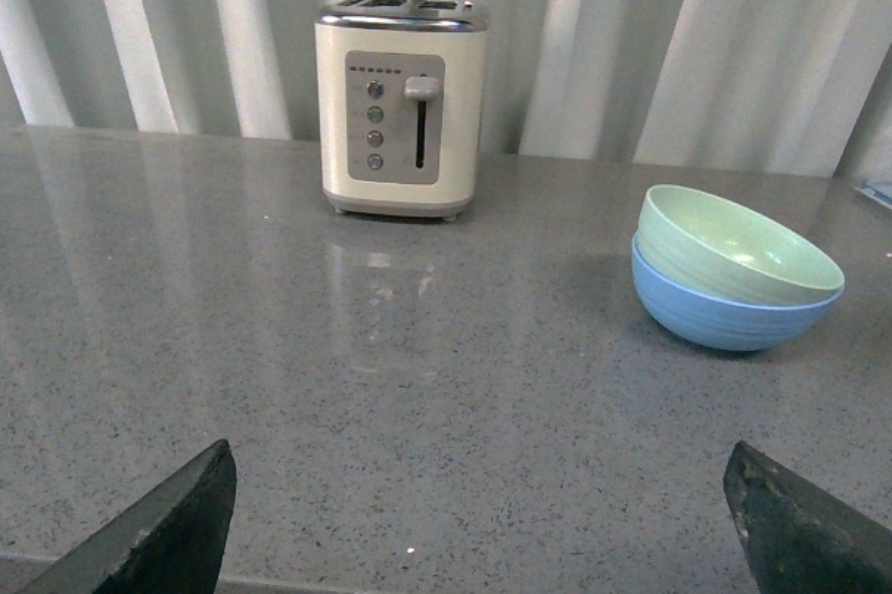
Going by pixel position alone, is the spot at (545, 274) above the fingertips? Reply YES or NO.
YES
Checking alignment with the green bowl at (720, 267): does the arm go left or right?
right
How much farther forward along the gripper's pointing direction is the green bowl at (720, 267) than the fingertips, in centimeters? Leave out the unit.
24.6
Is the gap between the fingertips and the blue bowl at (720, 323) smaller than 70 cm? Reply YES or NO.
YES
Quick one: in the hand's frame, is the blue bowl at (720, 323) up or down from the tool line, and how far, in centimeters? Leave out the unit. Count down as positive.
10.5
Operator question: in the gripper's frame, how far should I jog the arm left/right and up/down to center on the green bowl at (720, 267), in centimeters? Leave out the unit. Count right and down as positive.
(17.1, 6.8)
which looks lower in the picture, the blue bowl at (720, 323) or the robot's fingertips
the robot's fingertips
